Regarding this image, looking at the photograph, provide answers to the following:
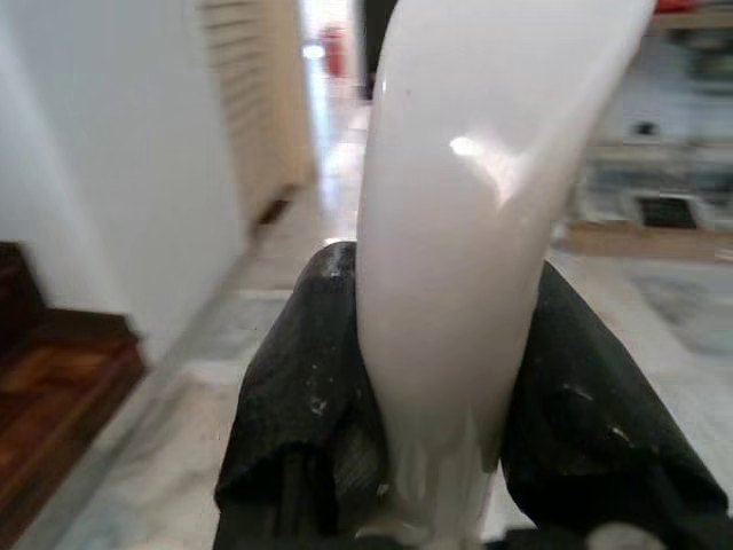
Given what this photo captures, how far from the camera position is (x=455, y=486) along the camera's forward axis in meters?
0.065

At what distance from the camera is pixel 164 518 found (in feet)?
2.768

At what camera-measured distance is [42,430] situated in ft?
2.685

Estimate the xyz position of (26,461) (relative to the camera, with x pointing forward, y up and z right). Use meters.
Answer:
(0.782, -0.324, -0.573)

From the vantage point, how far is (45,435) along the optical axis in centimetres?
81.3

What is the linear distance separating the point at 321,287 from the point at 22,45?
997mm

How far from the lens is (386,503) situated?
2.62 inches

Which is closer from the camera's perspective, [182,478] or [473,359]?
[473,359]

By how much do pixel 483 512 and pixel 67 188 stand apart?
101.9cm

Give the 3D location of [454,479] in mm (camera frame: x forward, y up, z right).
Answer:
(65, -29, 12)

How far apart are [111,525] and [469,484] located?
1.009 metres

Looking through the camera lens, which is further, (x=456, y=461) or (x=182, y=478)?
(x=182, y=478)

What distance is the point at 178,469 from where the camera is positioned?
36.28 inches

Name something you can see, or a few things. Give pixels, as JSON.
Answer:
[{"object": "glossy handle", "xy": [480, 171]}]

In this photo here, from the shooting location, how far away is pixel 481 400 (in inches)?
2.31

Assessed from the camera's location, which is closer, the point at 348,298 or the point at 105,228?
the point at 348,298

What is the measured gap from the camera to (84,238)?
929 mm

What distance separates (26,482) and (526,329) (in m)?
1.003
